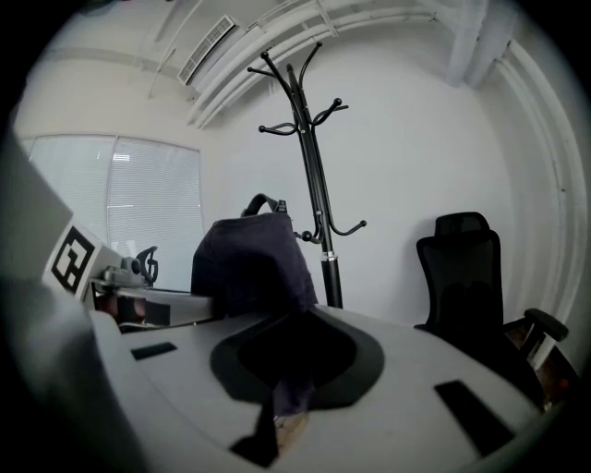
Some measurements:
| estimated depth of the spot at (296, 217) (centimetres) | 115 |
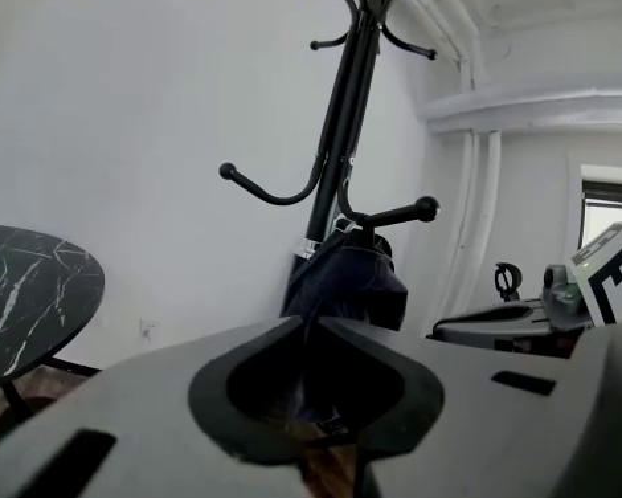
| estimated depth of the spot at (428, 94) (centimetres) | 123 |
